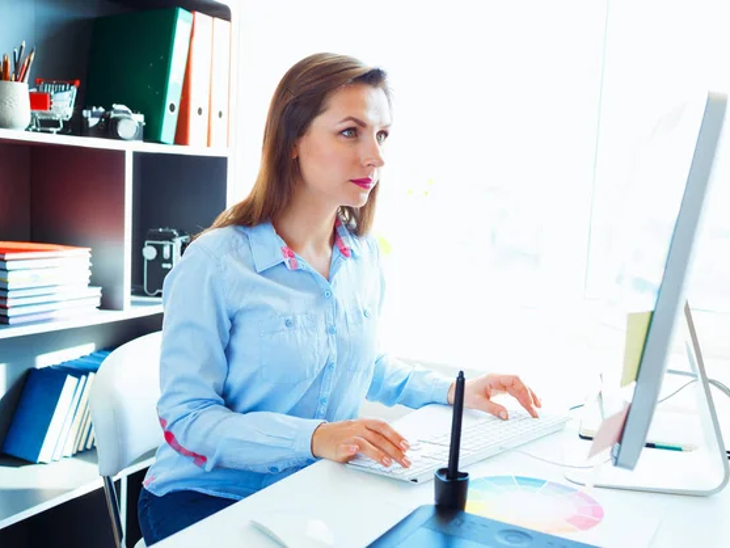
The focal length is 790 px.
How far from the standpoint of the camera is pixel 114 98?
209cm

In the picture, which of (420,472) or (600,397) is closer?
(420,472)

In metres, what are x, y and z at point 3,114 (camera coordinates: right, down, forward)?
(-0.76, -0.33, 1.66)

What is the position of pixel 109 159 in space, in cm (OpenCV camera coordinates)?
(-63, -28, 195)

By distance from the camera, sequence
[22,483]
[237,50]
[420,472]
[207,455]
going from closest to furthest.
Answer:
1. [420,472]
2. [207,455]
3. [22,483]
4. [237,50]

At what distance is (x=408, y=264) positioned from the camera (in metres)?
2.51

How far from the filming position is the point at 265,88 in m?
2.50

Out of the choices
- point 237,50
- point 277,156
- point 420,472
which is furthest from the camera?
point 237,50

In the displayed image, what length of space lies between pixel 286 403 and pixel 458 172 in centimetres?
123

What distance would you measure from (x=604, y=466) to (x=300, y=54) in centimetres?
175

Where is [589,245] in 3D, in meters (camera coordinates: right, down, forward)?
(0.63, -0.08, 2.21)

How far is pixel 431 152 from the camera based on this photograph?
94.3 inches

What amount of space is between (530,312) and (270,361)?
123 cm

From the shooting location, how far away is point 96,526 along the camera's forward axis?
7.04 ft

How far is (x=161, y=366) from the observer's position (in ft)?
4.21

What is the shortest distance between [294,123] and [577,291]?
3.70 feet

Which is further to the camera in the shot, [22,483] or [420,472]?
[22,483]

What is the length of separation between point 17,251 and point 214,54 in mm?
757

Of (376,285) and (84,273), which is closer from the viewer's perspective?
(376,285)

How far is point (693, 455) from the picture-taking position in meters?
1.22

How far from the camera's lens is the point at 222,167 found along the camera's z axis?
2.25 meters

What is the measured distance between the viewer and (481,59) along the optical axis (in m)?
2.29

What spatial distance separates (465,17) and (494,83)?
0.21m
